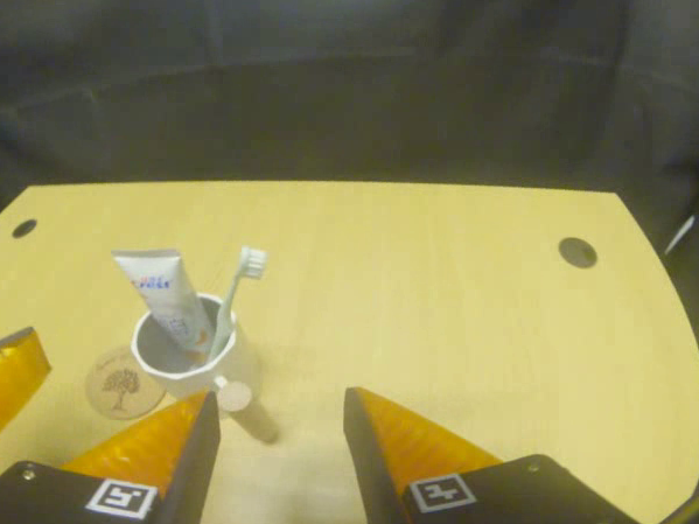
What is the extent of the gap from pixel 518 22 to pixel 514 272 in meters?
0.39

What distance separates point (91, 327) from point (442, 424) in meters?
0.39

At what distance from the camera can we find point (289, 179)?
633 millimetres

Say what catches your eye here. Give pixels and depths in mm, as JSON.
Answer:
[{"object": "coaster", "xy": [120, 381], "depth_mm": 304}, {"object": "cup", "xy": [179, 361], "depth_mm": 289}]

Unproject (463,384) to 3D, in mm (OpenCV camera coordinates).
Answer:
(107, 125, 312)

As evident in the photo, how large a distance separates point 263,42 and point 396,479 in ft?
1.93

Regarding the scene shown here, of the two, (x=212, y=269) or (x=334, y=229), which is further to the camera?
(x=334, y=229)

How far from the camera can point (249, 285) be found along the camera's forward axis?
0.41m

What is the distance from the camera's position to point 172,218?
50.2 centimetres

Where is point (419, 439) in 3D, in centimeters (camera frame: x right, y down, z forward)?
(2.5, 6.6, 11.0)

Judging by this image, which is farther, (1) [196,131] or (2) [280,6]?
(1) [196,131]

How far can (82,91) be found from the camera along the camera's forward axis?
20.82 inches

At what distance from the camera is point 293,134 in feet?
1.87

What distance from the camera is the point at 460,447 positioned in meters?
0.10

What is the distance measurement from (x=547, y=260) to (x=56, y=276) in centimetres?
64.9

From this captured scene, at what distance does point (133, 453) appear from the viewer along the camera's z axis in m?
0.09

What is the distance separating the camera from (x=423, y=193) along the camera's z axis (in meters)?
0.54

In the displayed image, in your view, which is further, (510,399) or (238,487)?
(510,399)
